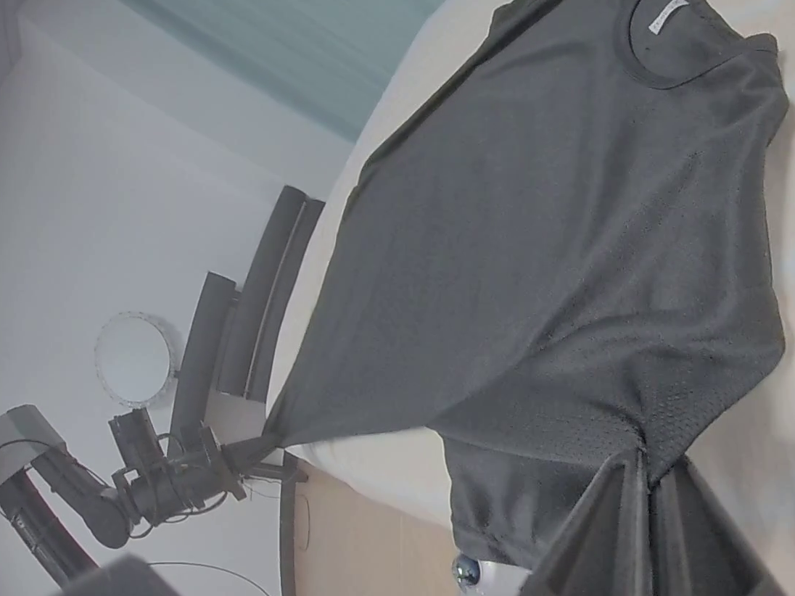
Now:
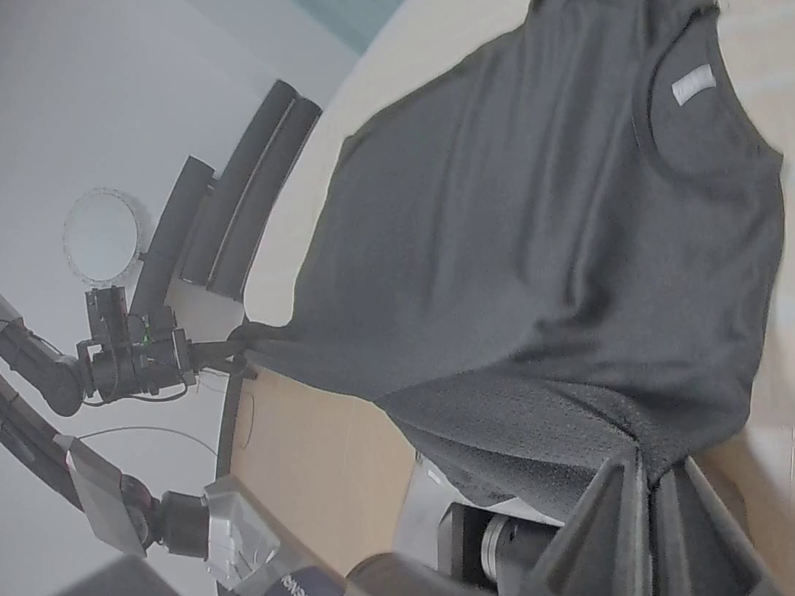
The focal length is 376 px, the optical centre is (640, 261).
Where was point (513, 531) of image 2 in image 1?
out of view
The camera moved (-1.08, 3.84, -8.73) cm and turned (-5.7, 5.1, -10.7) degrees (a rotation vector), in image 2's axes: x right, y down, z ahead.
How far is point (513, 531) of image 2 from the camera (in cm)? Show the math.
In image 1: out of view, so can't triangulate
Estimated depth: about 41.5 cm
